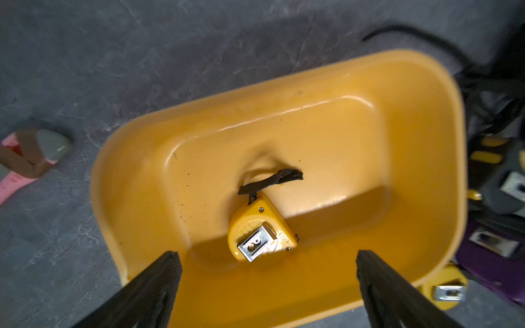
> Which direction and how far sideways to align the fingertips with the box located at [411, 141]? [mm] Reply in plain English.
The arm's lateral step to align the jaws with the box located at [411, 141] is 133 millimetres to the right.
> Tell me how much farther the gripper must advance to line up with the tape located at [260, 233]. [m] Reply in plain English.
The approach depth from the fingertips to the tape located at [260, 233] is about 0.055 metres.
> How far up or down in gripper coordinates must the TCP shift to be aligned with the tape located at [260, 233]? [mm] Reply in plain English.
The gripper's vertical error to the tape located at [260, 233], expressed in its own frame, is 39 millimetres down.
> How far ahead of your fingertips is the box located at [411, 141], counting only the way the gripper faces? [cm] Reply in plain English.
The box located at [411, 141] lies ahead of the gripper tips, along the gripper axis, by 9.1 centimetres.
